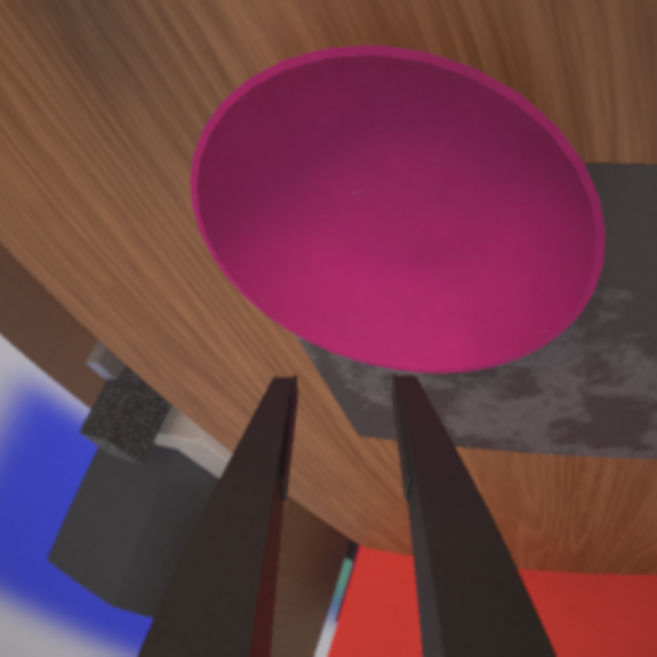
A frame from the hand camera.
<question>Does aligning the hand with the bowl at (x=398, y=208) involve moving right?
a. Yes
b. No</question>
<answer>a</answer>
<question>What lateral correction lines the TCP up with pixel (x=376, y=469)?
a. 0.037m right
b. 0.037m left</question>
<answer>a</answer>
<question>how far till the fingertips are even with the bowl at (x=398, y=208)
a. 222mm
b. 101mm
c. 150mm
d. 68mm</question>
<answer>d</answer>
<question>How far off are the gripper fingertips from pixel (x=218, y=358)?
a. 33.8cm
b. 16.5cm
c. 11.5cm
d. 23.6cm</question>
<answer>d</answer>
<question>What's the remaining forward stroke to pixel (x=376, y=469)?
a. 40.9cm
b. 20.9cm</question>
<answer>b</answer>
